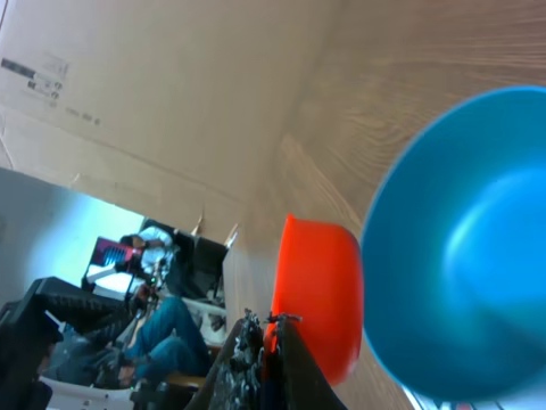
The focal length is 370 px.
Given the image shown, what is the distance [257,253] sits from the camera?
0.819 meters

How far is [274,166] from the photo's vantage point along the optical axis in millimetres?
936

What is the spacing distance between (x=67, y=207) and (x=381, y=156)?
382.0 cm

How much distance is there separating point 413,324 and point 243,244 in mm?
714

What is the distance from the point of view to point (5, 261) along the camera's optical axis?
3744mm

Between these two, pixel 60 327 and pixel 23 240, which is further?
pixel 23 240

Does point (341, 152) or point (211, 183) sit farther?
point (211, 183)

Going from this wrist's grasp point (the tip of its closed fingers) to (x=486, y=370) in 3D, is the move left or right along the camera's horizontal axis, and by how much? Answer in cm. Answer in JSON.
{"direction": "right", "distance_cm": 11.8}

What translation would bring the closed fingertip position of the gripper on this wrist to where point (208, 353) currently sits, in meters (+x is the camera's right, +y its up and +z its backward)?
(-0.381, -0.845, -2.096)

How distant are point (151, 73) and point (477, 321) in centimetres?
83.6

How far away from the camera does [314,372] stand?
0.217 ft

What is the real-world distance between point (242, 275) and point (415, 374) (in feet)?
2.225

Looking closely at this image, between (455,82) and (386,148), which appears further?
(386,148)

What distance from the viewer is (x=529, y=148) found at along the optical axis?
21.9 cm

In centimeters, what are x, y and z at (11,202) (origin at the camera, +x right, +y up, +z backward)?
(-250.4, 2.7, -353.3)

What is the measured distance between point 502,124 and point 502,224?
67 millimetres

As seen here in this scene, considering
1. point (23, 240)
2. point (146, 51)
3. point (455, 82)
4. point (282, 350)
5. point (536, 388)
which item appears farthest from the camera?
point (23, 240)

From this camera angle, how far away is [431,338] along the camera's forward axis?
234mm

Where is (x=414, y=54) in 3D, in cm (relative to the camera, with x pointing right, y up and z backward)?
(19.5, 20.7, -50.3)

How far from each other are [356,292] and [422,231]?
6.95 inches

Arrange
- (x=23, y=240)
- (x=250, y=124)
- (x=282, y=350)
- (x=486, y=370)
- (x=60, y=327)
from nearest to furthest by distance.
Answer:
(x=282, y=350) < (x=486, y=370) < (x=60, y=327) < (x=250, y=124) < (x=23, y=240)

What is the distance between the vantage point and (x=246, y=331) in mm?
82

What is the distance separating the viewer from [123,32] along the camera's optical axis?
2.647 feet

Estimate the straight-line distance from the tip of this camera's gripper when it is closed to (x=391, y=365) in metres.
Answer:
0.141

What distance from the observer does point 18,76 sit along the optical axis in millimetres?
816

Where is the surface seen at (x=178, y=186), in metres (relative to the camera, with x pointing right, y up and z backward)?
(-0.254, 0.050, -0.993)

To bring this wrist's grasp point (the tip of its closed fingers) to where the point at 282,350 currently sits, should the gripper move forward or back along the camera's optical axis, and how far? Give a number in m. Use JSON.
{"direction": "back", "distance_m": 0.020}
